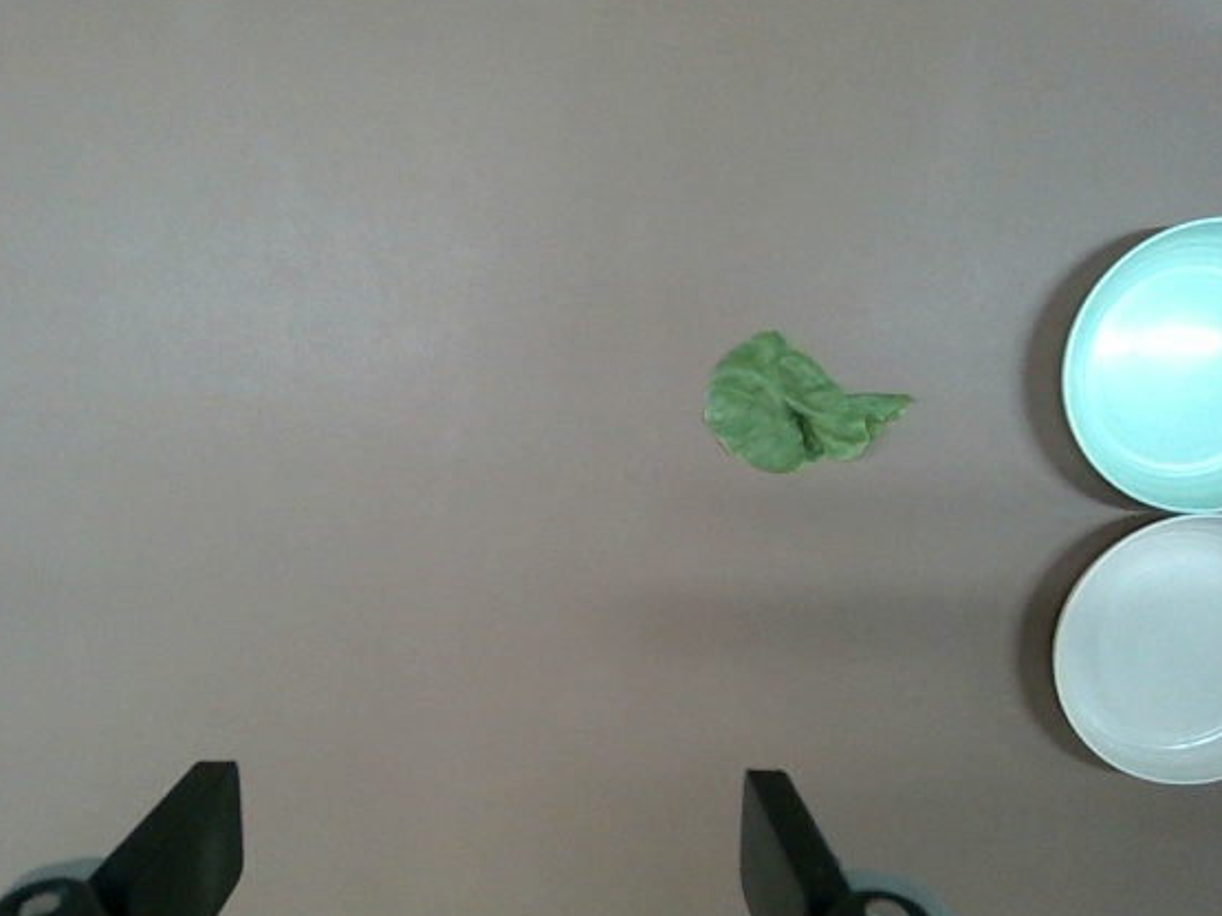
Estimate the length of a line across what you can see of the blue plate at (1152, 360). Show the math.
Real size ≈ 18.2 cm
Edge pixels: (1153, 238), (1153, 505)
Size in the image = 505 - 238 = 267 px
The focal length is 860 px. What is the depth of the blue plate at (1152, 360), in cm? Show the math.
Depth = focal length × real size / size in the image = 860 × 18.2 / 267 = 58.6 cm
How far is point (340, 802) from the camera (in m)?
0.648
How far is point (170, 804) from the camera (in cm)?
13.2
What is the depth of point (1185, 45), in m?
0.571
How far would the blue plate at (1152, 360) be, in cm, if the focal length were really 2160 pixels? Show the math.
Depth = focal length × real size / size in the image = 2160 × 18.2 / 267 = 147.2 cm
